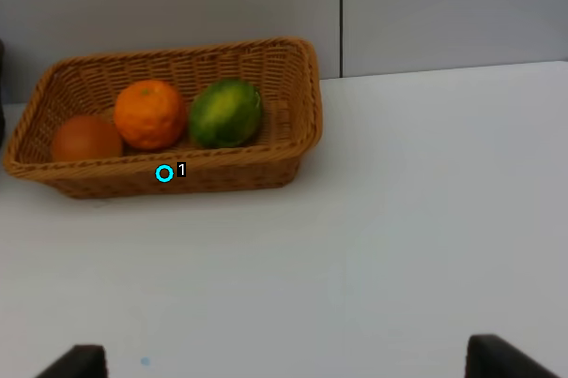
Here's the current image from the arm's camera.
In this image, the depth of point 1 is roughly 511 mm.
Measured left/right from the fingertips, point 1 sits 95 mm left.
